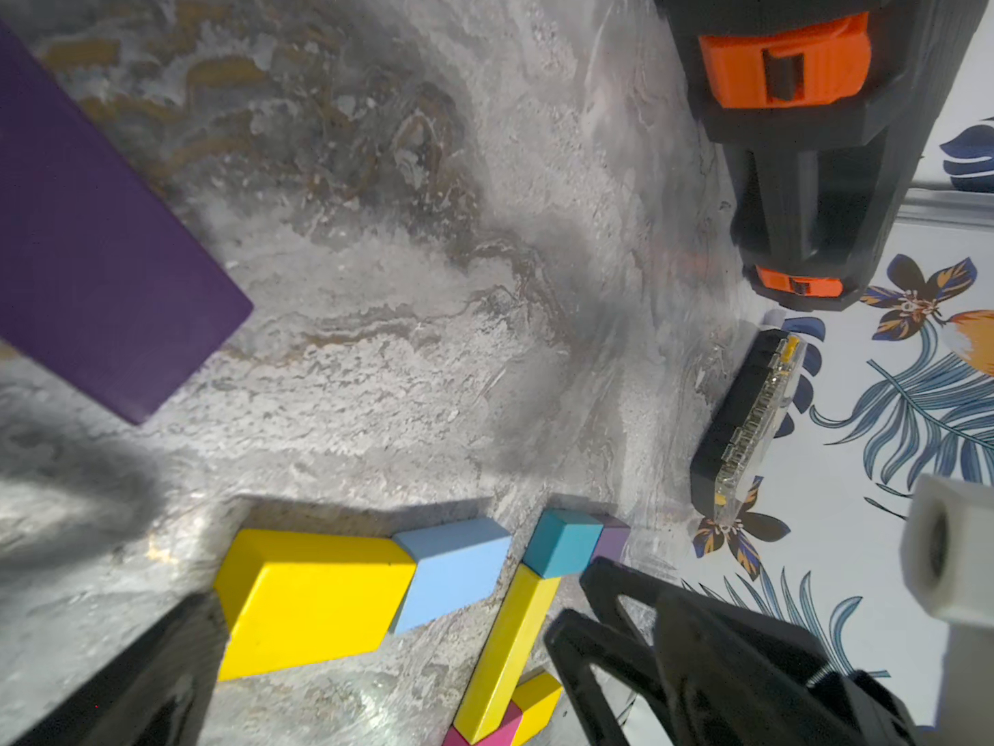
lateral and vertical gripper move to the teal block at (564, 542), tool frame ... 67 mm right, 100 mm down
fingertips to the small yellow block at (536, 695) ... 66 mm right, 233 mm down, 115 mm forward
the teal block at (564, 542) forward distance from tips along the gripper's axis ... 114 mm
